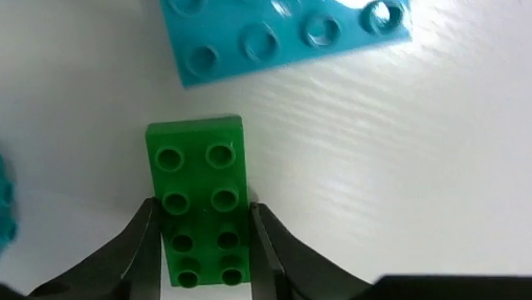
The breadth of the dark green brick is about 2.8 centimeters.
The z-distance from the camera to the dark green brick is 13.1 centimeters.
